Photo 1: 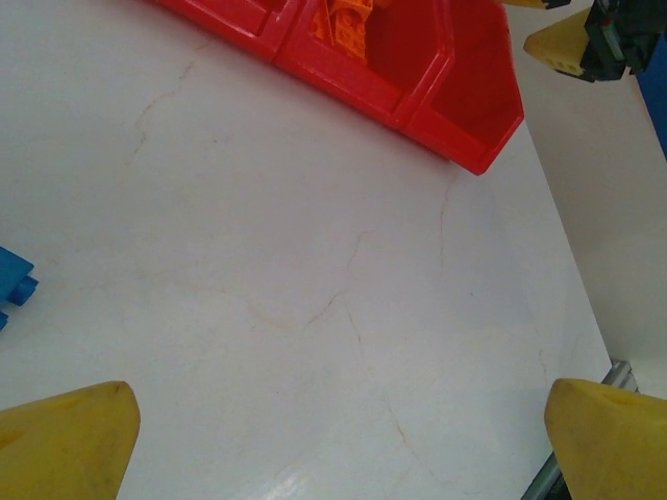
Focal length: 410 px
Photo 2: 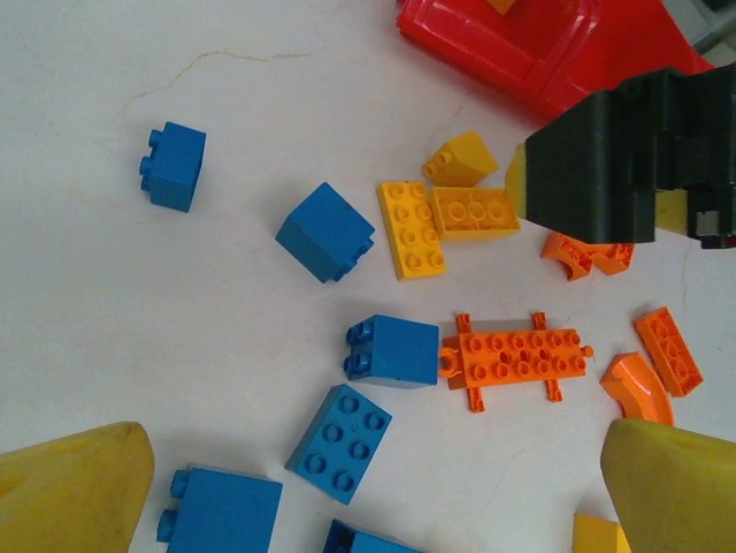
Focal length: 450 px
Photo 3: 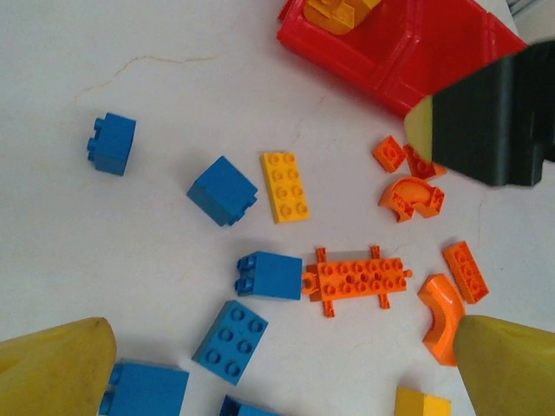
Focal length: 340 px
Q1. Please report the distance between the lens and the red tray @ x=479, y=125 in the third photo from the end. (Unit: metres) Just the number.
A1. 0.414

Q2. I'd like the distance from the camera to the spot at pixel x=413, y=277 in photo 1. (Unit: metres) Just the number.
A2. 0.347

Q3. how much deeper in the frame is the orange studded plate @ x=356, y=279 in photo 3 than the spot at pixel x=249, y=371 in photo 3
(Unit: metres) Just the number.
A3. 0.045

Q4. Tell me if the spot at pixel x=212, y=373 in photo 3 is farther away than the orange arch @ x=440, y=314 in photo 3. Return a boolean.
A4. false

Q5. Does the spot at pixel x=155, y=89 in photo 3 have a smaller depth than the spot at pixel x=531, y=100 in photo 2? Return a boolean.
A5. true

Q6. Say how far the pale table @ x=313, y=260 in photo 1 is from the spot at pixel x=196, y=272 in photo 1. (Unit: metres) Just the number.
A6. 0.083

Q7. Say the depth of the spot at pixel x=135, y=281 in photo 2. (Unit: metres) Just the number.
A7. 0.220

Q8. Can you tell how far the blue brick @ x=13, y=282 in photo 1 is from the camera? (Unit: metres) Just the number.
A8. 0.151

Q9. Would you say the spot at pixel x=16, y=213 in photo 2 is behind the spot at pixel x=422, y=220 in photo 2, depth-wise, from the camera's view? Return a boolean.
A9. false

